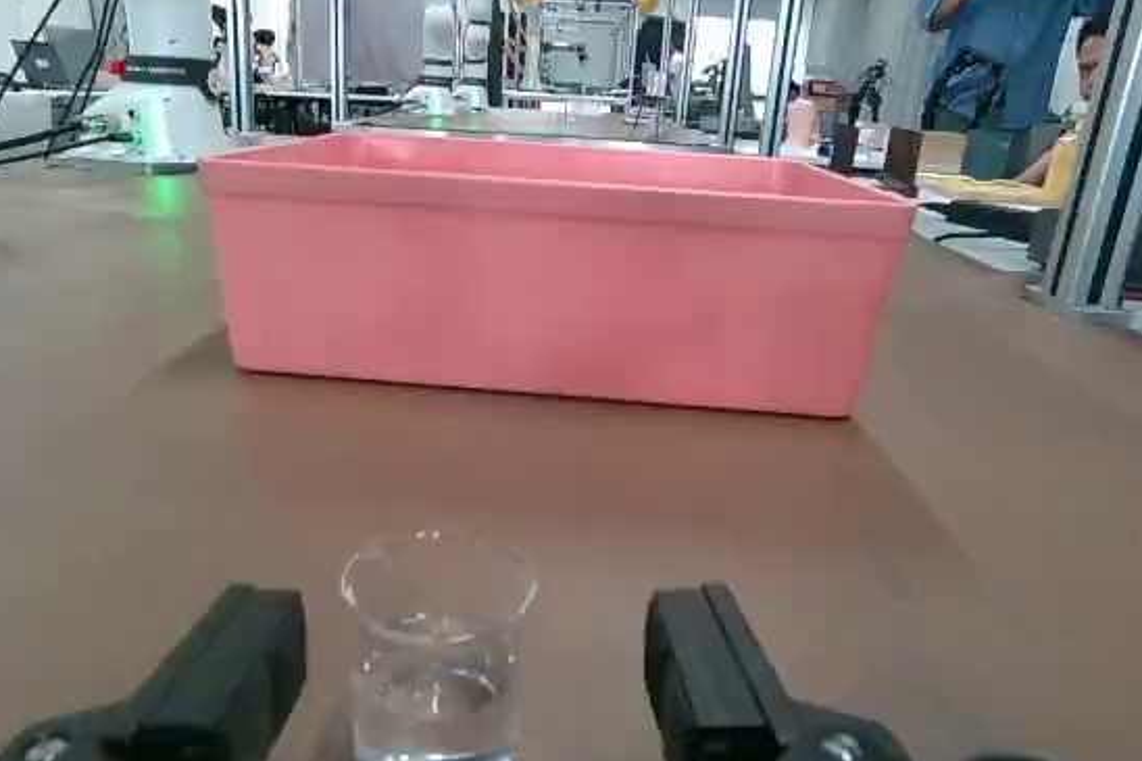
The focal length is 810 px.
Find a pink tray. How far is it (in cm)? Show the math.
Position in the image: (597, 272)
Opposite edges: (215, 241), (886, 293)
Size in the image = √((886 - 215)² + (293 - 241)²) = 673 px
Physical size ≈ 30.0 cm
Distance = focal length × physical size / size in the image = 810 × 30.0 / 673 = 36.1 cm
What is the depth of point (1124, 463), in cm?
34.9
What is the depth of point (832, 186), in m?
0.456
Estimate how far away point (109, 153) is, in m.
1.072
